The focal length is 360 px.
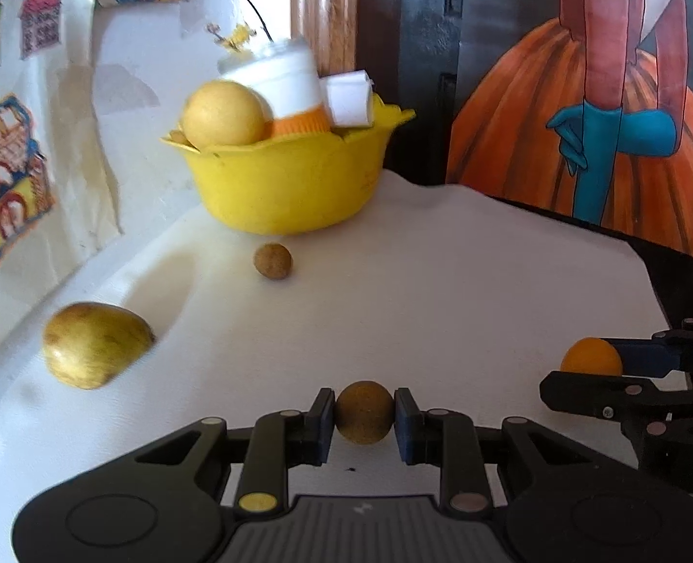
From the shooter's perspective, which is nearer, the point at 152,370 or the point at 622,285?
the point at 152,370

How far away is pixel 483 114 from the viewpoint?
523 mm

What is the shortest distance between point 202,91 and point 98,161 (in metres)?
0.117

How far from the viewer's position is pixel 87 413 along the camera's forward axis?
0.166 metres

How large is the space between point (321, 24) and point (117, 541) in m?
0.436

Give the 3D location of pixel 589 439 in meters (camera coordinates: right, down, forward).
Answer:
(0.135, 0.085, 0.151)

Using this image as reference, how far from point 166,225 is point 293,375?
0.233 m

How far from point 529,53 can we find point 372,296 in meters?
0.494

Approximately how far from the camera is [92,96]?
0.211 metres

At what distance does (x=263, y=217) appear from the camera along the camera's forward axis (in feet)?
0.910

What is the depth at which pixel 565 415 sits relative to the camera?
166 millimetres

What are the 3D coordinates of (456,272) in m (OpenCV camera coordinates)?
(0.085, -0.008, 0.271)

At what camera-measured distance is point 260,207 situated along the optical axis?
10.59 inches

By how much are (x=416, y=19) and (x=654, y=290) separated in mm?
515

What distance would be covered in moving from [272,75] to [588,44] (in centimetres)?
50.7

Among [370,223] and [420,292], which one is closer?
[420,292]

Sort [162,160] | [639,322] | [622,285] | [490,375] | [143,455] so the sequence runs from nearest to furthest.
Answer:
[143,455], [490,375], [639,322], [622,285], [162,160]

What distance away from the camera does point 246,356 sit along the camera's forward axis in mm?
207

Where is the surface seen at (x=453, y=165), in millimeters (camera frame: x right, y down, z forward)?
(187, -210, 598)

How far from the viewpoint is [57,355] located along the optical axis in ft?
0.499

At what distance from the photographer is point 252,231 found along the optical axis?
0.295 meters

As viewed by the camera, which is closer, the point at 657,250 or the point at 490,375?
the point at 490,375

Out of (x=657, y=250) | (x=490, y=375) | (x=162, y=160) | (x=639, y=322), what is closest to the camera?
(x=490, y=375)
